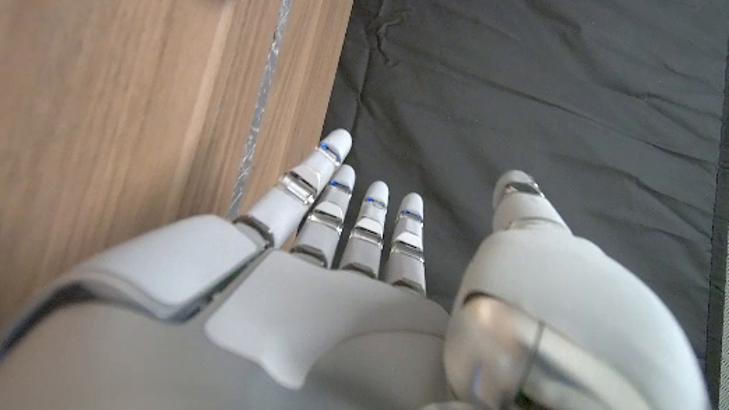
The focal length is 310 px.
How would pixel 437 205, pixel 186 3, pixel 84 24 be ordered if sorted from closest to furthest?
1. pixel 84 24
2. pixel 186 3
3. pixel 437 205

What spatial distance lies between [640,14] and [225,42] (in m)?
0.830

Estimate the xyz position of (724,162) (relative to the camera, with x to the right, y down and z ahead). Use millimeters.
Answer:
(725, -79, 578)

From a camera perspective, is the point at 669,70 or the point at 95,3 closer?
the point at 95,3

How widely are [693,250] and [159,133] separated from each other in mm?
845

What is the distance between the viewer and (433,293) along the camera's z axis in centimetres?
52.1

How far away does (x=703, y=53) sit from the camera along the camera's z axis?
2.004ft

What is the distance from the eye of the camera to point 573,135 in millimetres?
569

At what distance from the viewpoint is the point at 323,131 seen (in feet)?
1.763

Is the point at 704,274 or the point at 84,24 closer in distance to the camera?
the point at 84,24

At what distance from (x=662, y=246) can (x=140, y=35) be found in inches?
31.30

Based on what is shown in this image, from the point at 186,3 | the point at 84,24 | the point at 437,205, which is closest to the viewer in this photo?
the point at 84,24

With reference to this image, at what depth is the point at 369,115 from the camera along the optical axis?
1.792ft

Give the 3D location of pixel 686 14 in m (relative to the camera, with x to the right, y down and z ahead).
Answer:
(0.695, -0.380, 0.620)

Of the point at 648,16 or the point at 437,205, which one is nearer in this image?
the point at 437,205

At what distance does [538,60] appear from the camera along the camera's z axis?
1.911ft

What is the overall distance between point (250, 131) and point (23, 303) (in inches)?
6.80

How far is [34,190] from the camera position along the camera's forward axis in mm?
113

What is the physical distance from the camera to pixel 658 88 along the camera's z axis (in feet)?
1.945

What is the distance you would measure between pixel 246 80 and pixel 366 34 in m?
0.392

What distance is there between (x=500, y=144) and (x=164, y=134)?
0.534m

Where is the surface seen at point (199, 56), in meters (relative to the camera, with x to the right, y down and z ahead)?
(-0.091, -0.077, 0.178)

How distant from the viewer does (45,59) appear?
0.106m
